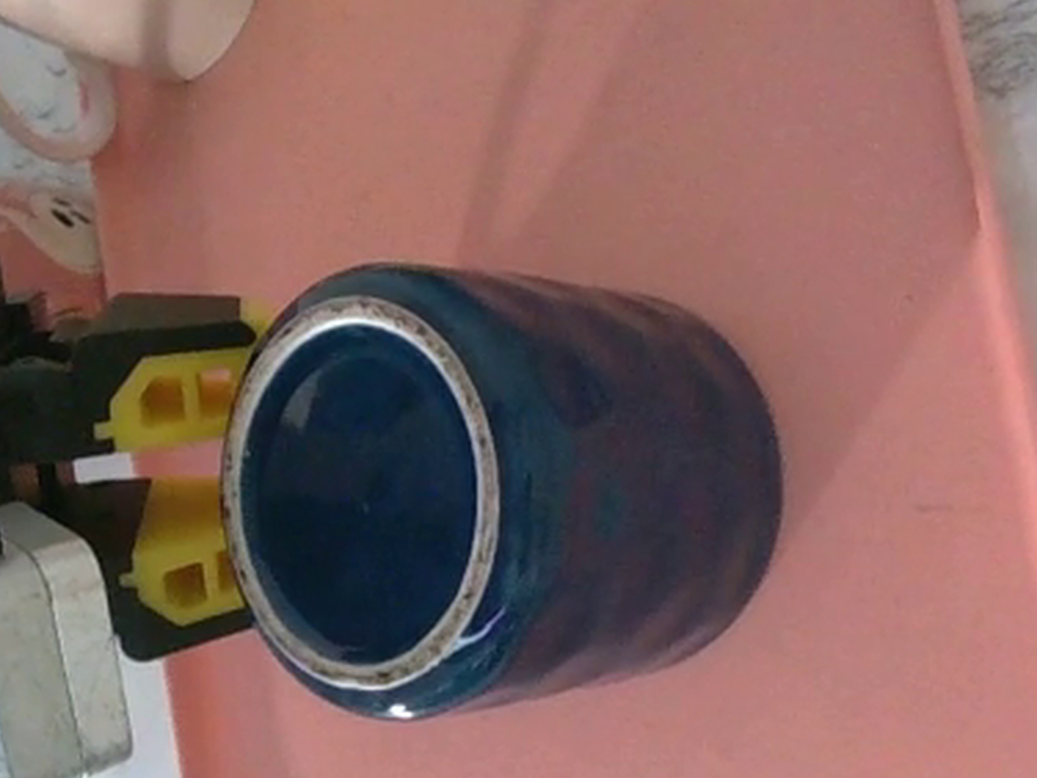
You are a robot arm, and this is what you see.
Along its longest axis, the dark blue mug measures 11.4 cm.
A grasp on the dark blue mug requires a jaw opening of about 7.4 cm.
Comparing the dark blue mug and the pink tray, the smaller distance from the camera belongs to the dark blue mug.
